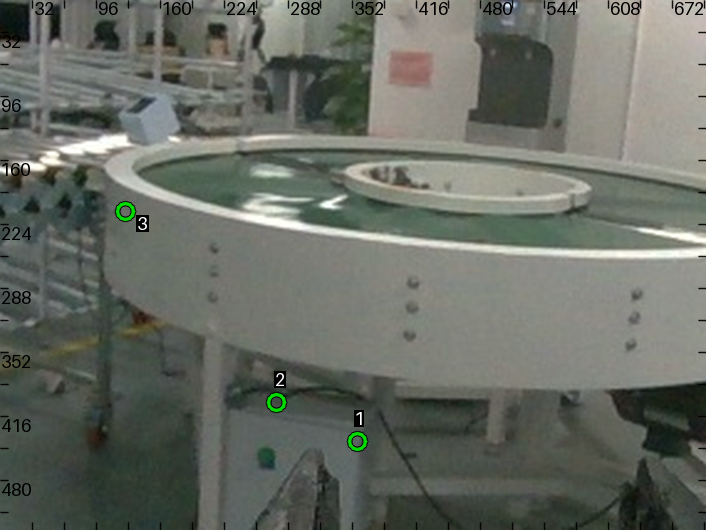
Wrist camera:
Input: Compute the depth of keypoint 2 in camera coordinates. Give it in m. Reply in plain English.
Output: Keypoint 2 sits about 1.82 meters away.
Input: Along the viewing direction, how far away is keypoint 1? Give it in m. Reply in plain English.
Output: It's roughly 1.76 meters from the lens.
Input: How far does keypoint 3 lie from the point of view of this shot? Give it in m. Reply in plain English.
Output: Roughly 1.95 meters from the viewpoint.
